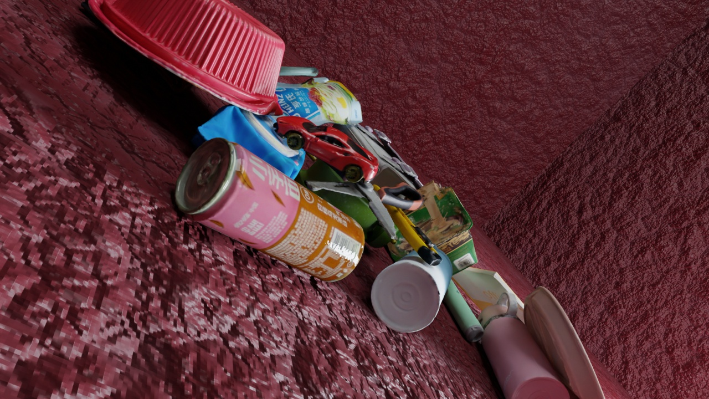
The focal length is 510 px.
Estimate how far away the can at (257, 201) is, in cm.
37.5
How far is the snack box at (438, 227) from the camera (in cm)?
74.0
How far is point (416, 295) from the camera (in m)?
0.526
